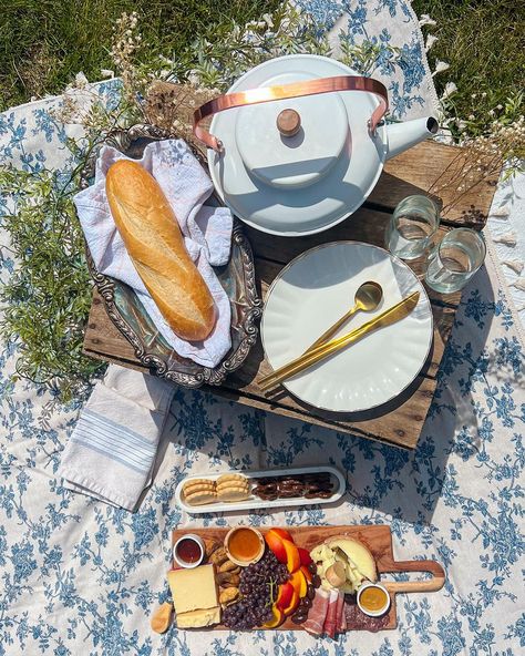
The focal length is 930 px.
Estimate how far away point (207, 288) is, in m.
1.421
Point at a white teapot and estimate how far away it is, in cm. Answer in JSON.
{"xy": [300, 143], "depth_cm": 126.6}
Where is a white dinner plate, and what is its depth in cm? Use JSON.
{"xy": [326, 304], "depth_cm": 144.6}
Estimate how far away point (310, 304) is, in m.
1.446
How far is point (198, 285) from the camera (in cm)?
140.4
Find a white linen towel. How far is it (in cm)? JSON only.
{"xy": [194, 231], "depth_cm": 143.0}
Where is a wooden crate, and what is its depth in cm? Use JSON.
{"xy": [367, 231], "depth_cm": 147.7}
